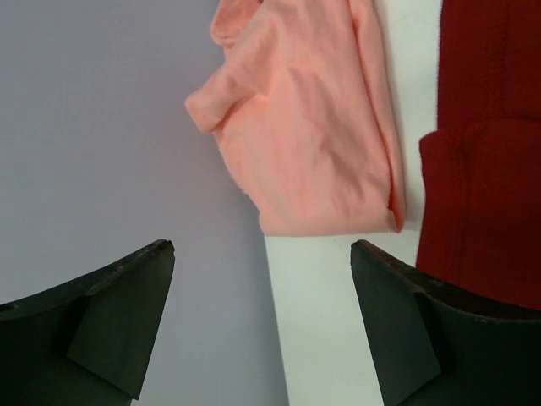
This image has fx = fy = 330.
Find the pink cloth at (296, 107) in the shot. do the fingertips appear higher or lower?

lower

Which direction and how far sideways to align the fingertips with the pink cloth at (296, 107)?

0.023 m right

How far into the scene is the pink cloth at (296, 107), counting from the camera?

~0.243 m

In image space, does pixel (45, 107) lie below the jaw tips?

no

